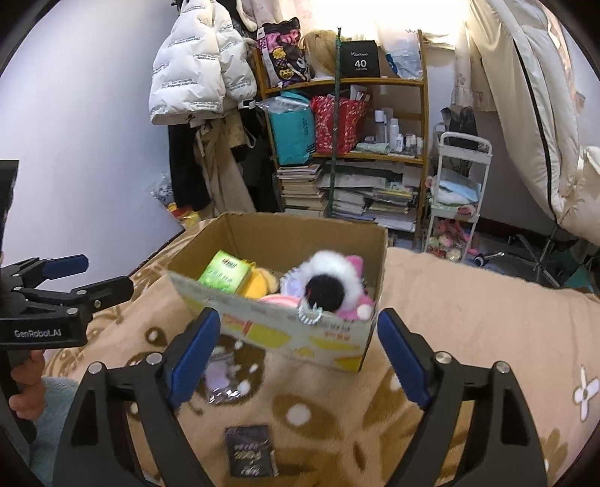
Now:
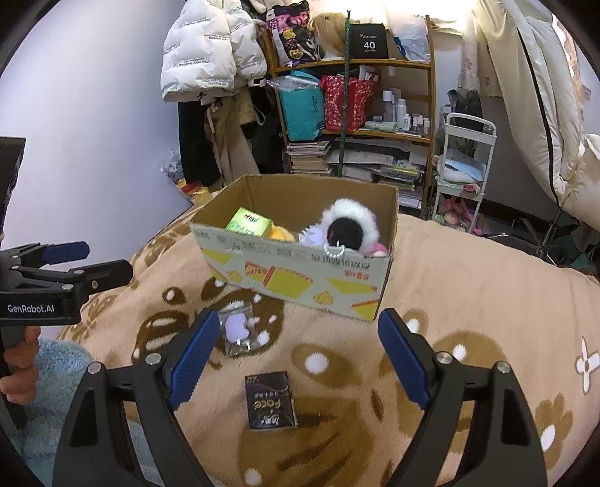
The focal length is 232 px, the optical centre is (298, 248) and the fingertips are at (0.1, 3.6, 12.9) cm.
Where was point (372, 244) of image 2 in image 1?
[355, 301]
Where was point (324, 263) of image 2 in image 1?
[302, 324]
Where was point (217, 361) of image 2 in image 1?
[199, 408]
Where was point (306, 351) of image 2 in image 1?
[287, 403]
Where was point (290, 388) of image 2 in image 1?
[271, 440]
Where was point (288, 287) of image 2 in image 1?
[267, 339]
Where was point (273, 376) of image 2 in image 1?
[253, 428]
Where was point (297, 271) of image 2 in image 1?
[274, 327]
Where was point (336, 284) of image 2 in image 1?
[316, 341]
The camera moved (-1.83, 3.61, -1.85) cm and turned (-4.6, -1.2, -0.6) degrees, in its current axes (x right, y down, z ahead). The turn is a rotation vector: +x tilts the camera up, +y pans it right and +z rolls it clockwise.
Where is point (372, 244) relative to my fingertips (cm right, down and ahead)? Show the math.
In image 1: (355, 301)
Lens distortion: small
Corrected for the turn = (355, 301) rotated by (4.6, 1.2, 0.6) degrees = (359, 283)
Shift in y = 283 - 244 = 39 px
Pixels from centre = 283 - 248 = 35 px
Depth = (focal length × move down - pixels from centre × move ahead) / shift = (232 × 3.61 - 35 × (-1.85)) / 39 = (837.52 - (-64.75)) / 39 = 902.27 / 39 = 23.1 cm
Right of the camera ≈ 7.7 cm
Down from the camera ≈ -0.4 cm
From the fingertips = (right, down, depth) - fingertips = (7.7, -0.4, 23.1) - (0.1, 3.6, 12.9) = (7.6, -4.0, 10.2) cm
Between the fingers? no
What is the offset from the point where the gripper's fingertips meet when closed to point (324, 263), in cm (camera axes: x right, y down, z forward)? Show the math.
In image 1: (302, 324)
Lens distortion: small
Corrected for the turn = (302, 324) rotated by (4.6, 1.2, 0.6) degrees = (306, 304)
Shift in y = 304 - 263 = 41 px
Pixels from centre = 304 - 248 = 56 px
Depth = (focal length × move down - pixels from centre × move ahead) / shift = (232 × 3.61 - 56 × (-1.85)) / 41 = (837.52 - (-103.6)) / 41 = 941.12 / 41 = 23.0 cm
Right of the camera = (x - centre x) × depth / focal length = (324 - 298) × 23.0 / 232 = 2.6 cm
Down from the camera = (y - centre y) × depth / focal length = (263 - 248) × 23.0 / 232 = 1.5 cm
From the fingertips = (right, down, depth) - fingertips = (2.6, 1.5, 23.0) - (0.1, 3.6, 12.9) = (2.5, -2.1, 10.1) cm
Between the fingers? no
